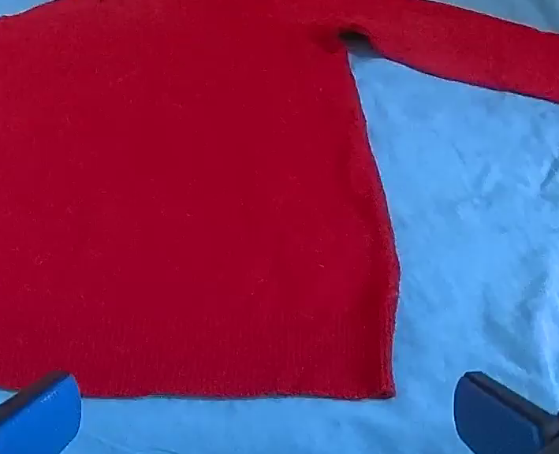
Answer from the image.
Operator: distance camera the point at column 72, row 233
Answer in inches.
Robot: 14.8 inches.
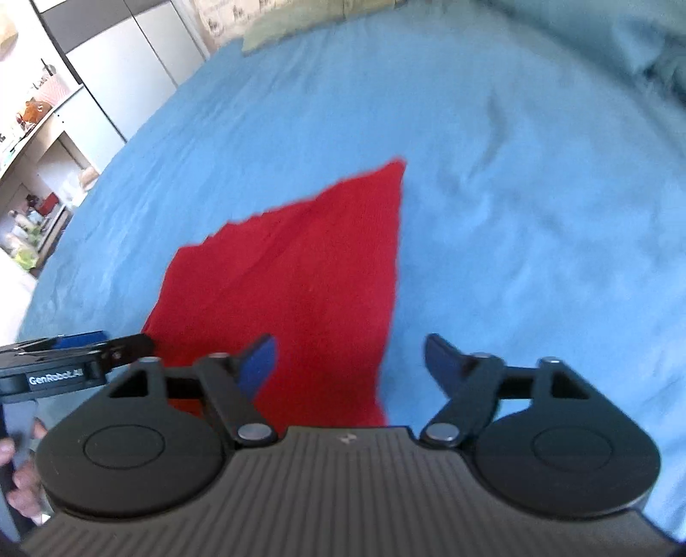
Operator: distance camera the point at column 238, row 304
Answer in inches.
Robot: 8.4 inches.
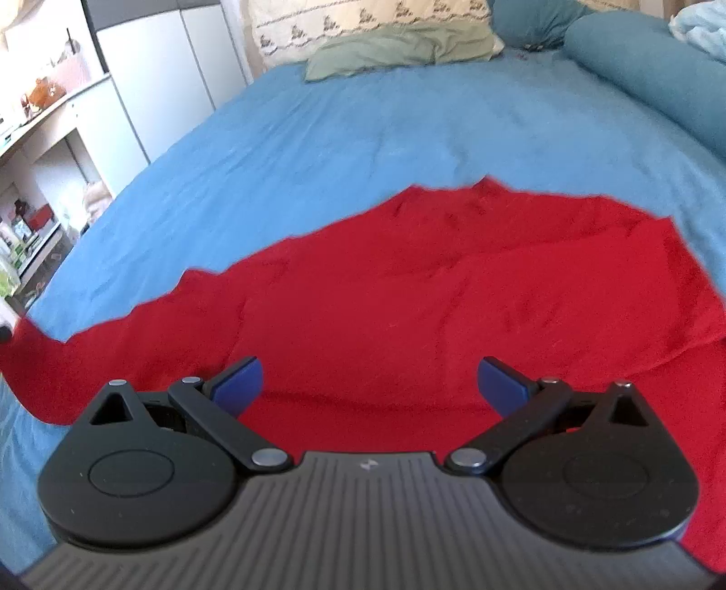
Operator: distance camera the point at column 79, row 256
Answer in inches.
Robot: 16.0 inches.
